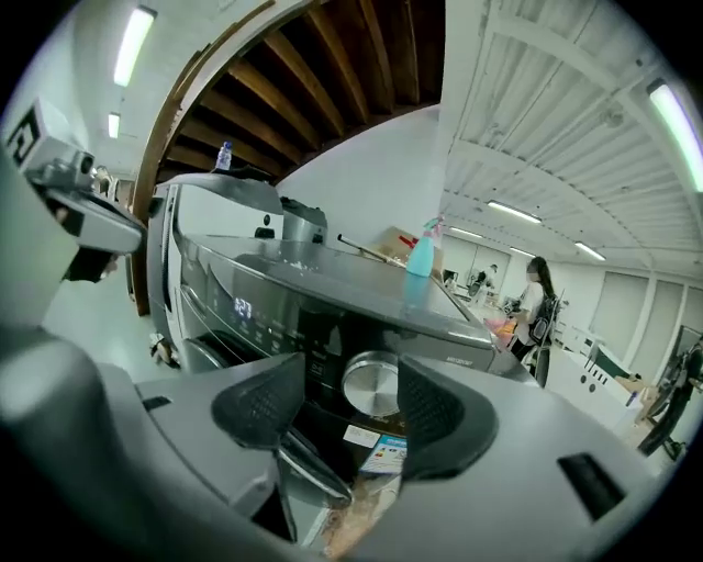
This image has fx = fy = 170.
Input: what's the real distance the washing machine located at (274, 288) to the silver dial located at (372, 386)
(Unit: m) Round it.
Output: 0.14
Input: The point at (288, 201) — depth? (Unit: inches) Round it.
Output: 45
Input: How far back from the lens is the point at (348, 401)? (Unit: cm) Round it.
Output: 14
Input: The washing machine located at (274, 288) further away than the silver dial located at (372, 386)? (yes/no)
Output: yes
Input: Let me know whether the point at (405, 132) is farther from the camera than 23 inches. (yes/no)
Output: yes
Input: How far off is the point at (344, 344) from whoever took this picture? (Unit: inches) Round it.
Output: 6
